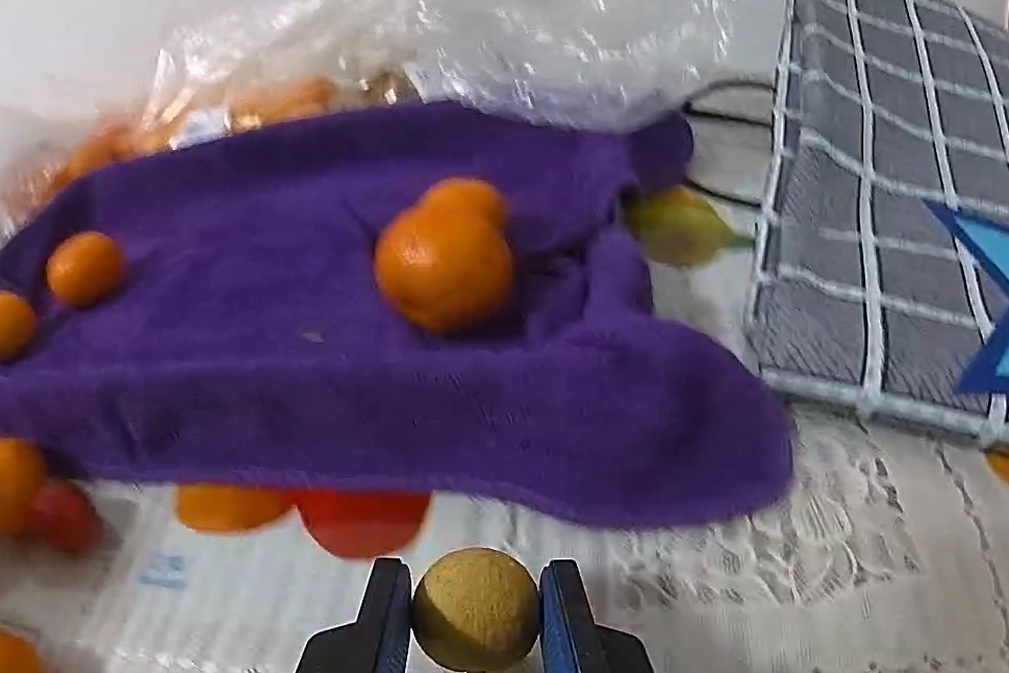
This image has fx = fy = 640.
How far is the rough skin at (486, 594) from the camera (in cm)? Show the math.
True size ≈ 2.4 cm
Endpoints: (445, 668), (509, 555)
Size in the image = √((509 − 445)² + (668 − 555)²) = 130 px
Distance = focal length × true size / size in the image = 640 × 2.4 / 130 = 11.8 cm
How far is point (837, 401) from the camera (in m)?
0.15
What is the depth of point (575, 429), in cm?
14.6
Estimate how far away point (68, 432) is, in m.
0.18
